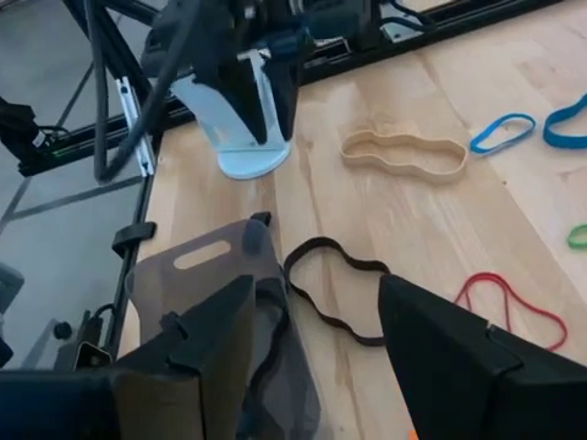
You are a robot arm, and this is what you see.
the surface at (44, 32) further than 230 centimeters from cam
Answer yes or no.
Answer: yes
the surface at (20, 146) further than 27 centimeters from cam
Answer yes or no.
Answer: yes
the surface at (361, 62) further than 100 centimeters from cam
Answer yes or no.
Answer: no
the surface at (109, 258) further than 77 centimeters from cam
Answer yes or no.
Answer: yes
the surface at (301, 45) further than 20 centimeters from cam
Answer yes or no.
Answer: yes
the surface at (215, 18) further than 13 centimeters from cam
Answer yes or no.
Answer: yes
